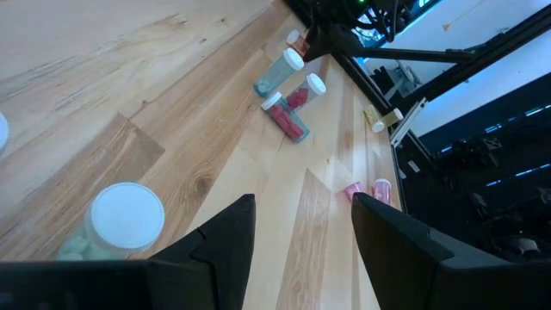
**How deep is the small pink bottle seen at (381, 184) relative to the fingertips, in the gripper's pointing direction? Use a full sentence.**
The remaining forward travel before the fingers are even with the small pink bottle seen at (381, 184) is 29.8 cm.

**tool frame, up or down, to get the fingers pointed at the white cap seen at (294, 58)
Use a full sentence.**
In the end effector's frame, pointing straight at the white cap seen at (294, 58) requires the gripper to move up.

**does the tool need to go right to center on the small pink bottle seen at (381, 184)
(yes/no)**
Yes

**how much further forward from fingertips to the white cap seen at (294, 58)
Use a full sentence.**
In the gripper's forward direction, the gap from the tips to the white cap seen at (294, 58) measures 22.9 cm.

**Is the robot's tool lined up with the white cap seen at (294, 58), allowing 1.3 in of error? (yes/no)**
No

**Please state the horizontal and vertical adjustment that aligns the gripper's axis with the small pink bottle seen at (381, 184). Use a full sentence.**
To center the small pink bottle seen at (381, 184) on the tool axis, the gripper moves 15.0 cm right and 13.2 cm down.

